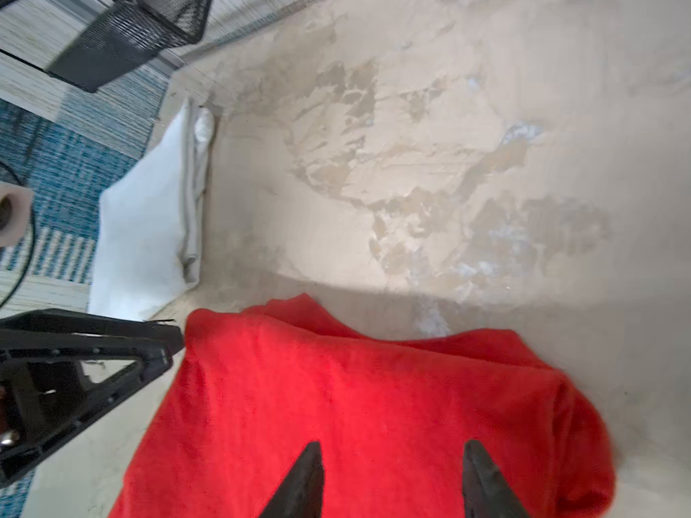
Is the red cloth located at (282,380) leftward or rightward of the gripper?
Hmm, left.
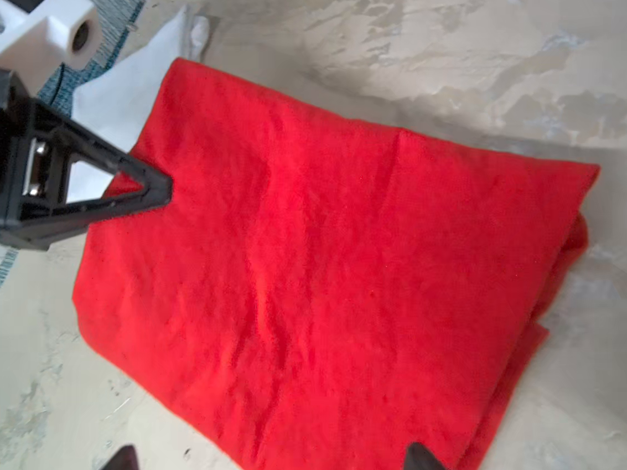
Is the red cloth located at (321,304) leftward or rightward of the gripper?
Hmm, right.
